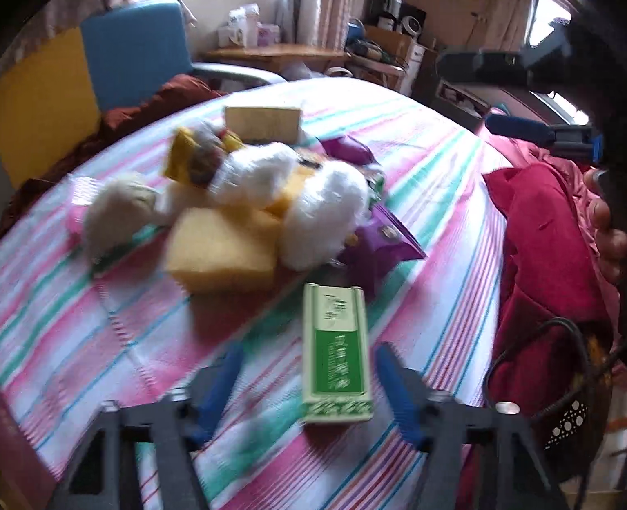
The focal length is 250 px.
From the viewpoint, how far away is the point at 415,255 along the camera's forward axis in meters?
0.18

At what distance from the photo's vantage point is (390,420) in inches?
4.74

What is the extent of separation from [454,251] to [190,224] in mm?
225

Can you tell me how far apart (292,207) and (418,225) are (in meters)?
0.14

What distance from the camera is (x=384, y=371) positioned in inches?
3.78

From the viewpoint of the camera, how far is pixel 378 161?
299 millimetres

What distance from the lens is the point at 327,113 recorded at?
1.257 feet

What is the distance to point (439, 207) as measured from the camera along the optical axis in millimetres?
255

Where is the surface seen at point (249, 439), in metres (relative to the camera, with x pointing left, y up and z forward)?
(0.035, -0.099, 0.106)

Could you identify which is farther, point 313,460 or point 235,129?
point 235,129

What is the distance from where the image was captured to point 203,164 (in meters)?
0.17

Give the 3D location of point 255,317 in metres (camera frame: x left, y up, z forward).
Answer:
(0.037, -0.039, 0.153)

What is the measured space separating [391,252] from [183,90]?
47.6 cm

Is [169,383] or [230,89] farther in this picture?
[230,89]

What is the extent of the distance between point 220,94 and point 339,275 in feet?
1.51

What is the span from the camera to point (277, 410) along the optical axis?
11.9cm

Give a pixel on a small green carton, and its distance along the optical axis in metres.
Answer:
(335, 352), 0.115 metres

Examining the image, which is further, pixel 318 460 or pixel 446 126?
pixel 446 126
